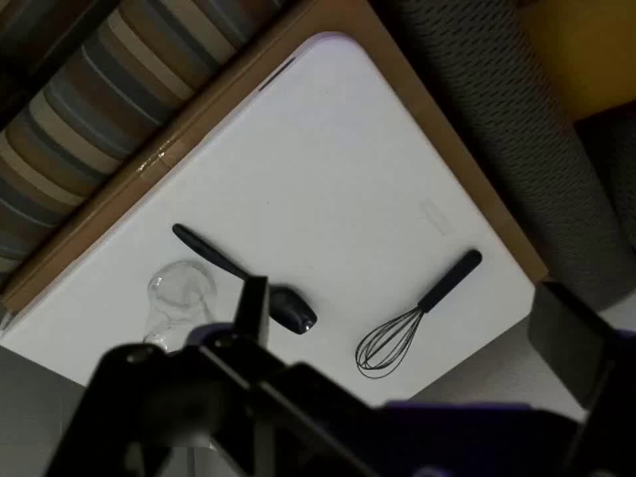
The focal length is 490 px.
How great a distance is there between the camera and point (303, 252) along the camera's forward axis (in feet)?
2.231

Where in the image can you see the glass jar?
(180, 294)

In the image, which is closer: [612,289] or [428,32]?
[428,32]

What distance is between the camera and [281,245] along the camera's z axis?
66.7 cm

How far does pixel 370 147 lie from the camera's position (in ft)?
2.016

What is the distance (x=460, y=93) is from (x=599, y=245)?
429 mm

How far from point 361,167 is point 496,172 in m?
0.262

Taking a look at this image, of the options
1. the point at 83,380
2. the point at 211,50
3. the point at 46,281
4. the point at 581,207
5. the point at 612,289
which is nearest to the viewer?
the point at 211,50

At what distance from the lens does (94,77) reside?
0.554 m

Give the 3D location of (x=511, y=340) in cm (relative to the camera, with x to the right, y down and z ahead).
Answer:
(40.4, 21.2, 101.6)

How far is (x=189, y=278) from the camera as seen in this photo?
61.8 centimetres

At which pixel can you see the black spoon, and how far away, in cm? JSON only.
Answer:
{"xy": [287, 308], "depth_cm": 69.4}

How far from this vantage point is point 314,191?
63.2cm

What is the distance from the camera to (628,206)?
85.7 centimetres

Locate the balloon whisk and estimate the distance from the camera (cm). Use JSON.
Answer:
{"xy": [428, 304], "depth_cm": 77.3}

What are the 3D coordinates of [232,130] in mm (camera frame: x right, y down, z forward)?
(-100, -126, 567)

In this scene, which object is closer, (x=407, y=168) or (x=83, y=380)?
(x=407, y=168)

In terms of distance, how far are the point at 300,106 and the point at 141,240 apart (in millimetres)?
263

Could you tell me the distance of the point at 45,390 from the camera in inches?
45.75

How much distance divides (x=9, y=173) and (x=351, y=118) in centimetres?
42.0
